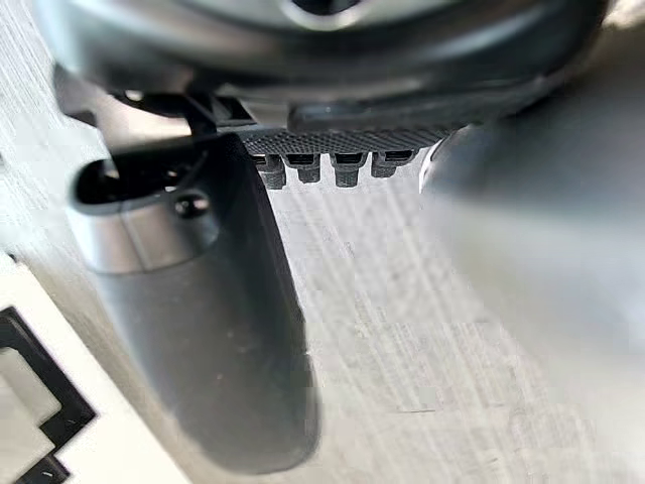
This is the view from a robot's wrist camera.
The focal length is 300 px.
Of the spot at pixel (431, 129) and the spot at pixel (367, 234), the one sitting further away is the spot at pixel (367, 234).
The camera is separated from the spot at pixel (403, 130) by seven centimetres.
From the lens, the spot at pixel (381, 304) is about seventy-five centimetres away.
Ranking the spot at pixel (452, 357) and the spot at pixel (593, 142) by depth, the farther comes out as the spot at pixel (452, 357).
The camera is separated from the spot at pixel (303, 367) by seven centimetres.
